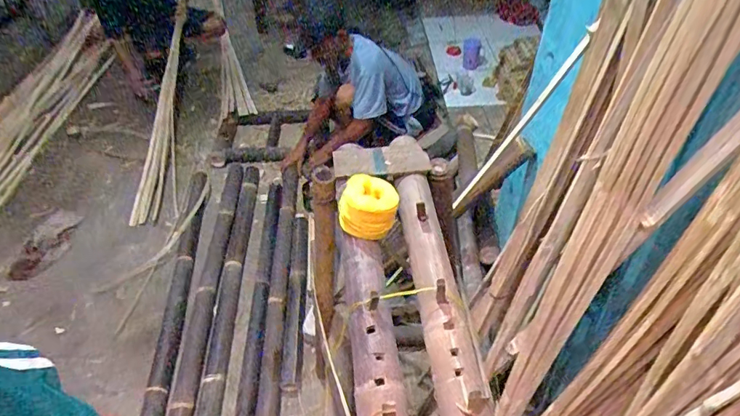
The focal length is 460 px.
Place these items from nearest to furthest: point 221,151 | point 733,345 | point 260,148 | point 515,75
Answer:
point 733,345 → point 221,151 → point 260,148 → point 515,75

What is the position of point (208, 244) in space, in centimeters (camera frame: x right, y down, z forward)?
(-66.6, 15.1, 188.9)

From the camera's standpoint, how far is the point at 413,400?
23.63 inches

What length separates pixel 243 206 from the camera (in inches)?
84.09

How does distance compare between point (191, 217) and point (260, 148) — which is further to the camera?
point (260, 148)

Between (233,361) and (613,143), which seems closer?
(613,143)

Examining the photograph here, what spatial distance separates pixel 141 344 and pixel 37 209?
649 millimetres

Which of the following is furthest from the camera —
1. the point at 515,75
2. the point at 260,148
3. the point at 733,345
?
the point at 515,75

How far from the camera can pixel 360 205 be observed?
804mm

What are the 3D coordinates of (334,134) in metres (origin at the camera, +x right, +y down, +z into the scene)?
(-0.177, -0.359, 2.255)

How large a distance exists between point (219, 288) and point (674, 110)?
5.369ft

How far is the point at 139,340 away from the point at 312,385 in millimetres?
678

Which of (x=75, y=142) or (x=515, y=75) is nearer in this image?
(x=75, y=142)

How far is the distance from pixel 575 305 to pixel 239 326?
125.2 centimetres

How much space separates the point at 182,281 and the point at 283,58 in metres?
1.045

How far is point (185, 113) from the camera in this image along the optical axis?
2.250 metres

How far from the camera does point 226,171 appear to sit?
218.0 centimetres

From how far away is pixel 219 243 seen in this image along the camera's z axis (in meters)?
1.932

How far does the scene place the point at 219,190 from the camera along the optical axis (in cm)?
210.2

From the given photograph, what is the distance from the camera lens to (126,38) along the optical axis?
1549 mm

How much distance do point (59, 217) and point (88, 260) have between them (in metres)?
0.196

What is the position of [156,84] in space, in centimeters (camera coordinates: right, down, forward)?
(-88.1, -51.2, 189.3)

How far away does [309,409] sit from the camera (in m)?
1.451
